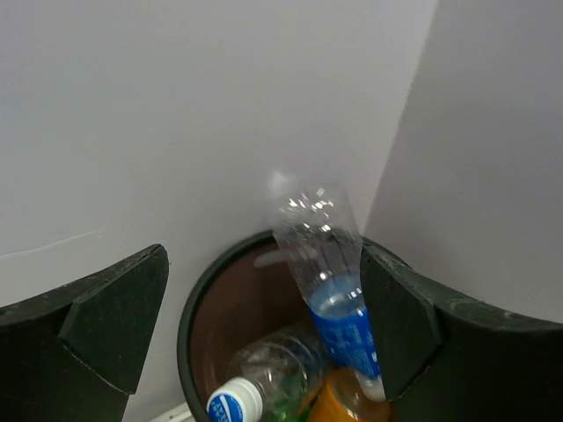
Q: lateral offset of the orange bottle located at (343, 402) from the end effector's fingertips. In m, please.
right: 0.061 m
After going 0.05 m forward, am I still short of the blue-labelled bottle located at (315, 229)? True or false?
true
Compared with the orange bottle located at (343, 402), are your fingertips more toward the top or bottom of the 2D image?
top
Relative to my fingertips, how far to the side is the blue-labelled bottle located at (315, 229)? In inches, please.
right: 1.5 in
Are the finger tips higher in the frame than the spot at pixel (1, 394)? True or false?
true
